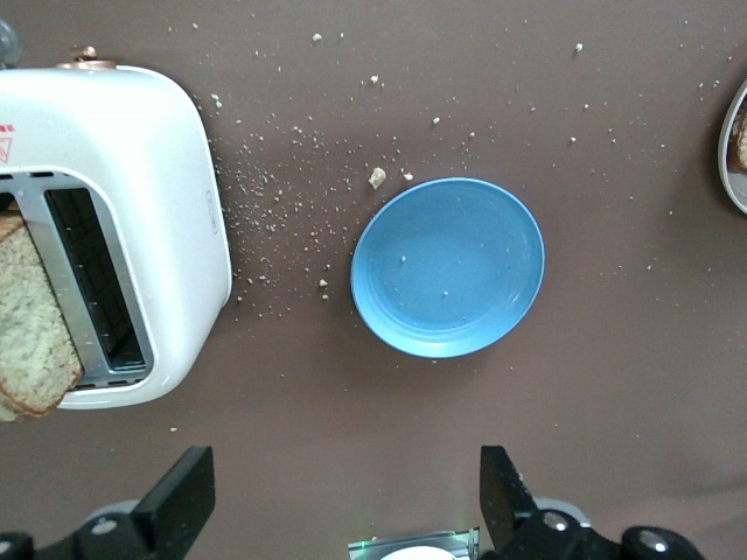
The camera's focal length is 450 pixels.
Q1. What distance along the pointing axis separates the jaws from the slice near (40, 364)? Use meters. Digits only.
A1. 0.104

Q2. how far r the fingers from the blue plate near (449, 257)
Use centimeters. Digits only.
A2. 32.8

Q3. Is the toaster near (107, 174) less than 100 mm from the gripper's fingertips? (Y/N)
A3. N.

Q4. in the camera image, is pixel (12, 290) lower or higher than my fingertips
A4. Higher.

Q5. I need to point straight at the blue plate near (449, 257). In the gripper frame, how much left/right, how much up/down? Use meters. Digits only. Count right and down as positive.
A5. (0.084, -0.064)

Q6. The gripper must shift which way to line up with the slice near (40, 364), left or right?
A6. left

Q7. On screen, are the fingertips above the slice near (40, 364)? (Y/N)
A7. N.

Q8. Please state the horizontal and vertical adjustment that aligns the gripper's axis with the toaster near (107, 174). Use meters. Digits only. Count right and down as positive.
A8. (-0.143, -0.117)

